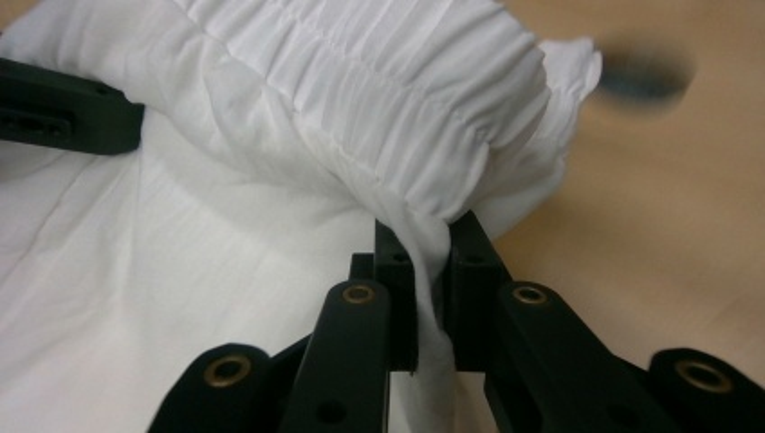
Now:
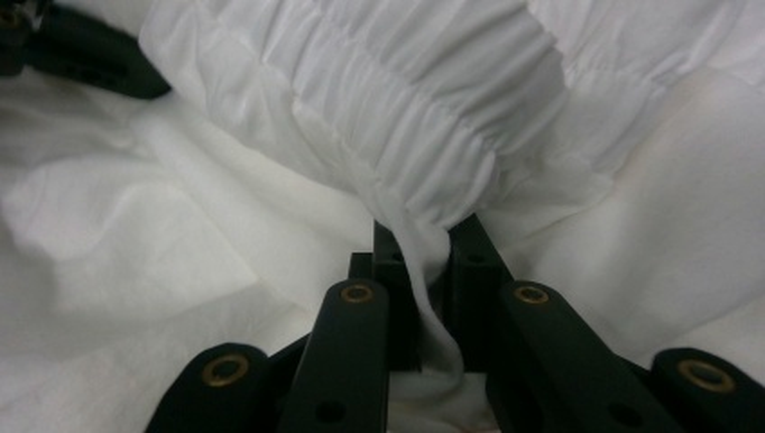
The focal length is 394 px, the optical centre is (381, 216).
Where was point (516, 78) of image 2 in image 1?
moved
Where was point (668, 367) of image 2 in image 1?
on the gripper
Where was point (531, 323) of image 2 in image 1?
on the gripper
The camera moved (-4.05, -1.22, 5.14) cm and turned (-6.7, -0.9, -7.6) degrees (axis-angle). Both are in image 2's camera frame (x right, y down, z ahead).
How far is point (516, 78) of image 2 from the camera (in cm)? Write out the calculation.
In image 1: it moved, so can't triangulate
Estimated depth ≈ 8.2 cm
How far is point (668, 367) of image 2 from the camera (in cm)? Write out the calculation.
In image 1: it moves with the camera, so can't triangulate
Estimated depth ≈ 5.7 cm
